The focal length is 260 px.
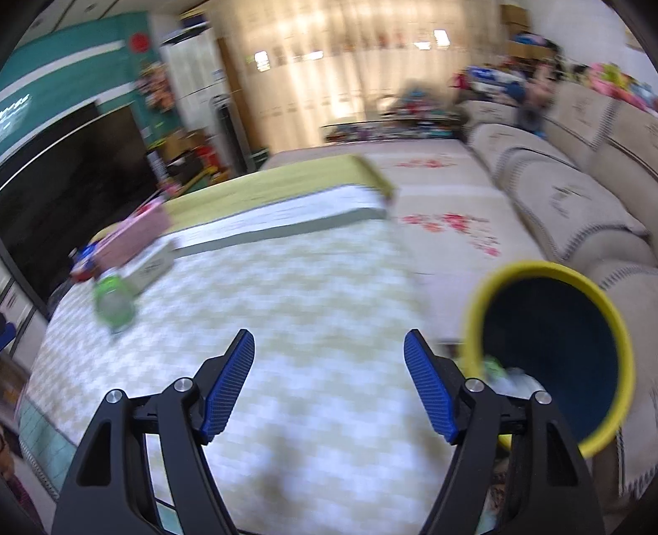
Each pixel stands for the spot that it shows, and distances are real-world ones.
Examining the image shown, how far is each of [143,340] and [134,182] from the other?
1.987m

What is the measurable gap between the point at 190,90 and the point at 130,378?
8.762 feet

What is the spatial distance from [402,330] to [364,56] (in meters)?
2.770

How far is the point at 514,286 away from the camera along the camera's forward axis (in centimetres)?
24.4

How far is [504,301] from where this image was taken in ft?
0.823

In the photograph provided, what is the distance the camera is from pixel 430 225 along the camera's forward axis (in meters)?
1.083

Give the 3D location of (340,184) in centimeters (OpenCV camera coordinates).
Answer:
(1.5, -10.7, 32.1)

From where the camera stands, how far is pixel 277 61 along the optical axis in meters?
1.974

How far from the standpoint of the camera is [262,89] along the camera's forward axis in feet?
7.206

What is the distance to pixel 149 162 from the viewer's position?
5.226 feet

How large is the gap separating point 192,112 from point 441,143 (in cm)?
234.0

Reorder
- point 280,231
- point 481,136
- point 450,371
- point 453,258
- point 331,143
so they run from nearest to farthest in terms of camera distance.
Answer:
point 450,371
point 280,231
point 453,258
point 481,136
point 331,143

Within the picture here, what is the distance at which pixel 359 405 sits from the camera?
139 mm

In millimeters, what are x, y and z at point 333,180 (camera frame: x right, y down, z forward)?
(6, -115, 329)

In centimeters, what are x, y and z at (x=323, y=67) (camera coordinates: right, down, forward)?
(-5.9, -203.3, 203.6)

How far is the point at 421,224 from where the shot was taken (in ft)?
3.598

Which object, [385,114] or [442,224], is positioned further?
[385,114]

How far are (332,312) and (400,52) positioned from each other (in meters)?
2.751

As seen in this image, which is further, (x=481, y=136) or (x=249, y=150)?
(x=249, y=150)

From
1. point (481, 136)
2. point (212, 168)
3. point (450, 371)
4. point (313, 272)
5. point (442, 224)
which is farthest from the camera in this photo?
point (212, 168)

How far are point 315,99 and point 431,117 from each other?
1196mm

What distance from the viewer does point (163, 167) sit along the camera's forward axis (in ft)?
5.462

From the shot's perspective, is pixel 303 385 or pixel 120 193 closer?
pixel 303 385
